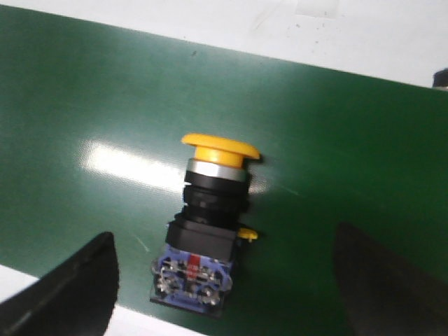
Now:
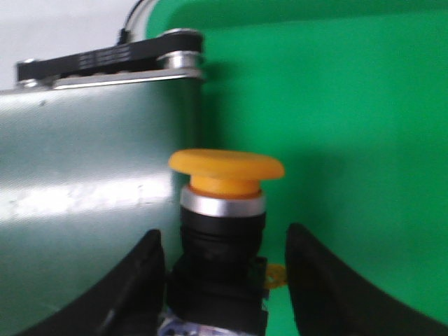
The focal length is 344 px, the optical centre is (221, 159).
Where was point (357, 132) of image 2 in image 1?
out of view
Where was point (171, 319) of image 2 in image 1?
moved
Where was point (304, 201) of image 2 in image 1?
out of view
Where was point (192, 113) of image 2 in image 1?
out of view
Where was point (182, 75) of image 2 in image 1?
out of view
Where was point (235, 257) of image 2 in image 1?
moved
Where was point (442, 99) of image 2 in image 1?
out of view
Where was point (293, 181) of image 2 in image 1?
out of view
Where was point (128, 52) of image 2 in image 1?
out of view
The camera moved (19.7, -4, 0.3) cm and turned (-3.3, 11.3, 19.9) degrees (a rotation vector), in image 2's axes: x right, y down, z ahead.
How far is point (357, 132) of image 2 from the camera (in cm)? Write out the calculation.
In image 1: out of view, so can't triangulate
Estimated depth ≈ 25.4 cm
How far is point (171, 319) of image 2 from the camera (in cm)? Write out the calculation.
In image 1: it moved, so can't triangulate
Estimated depth ≈ 10.2 cm
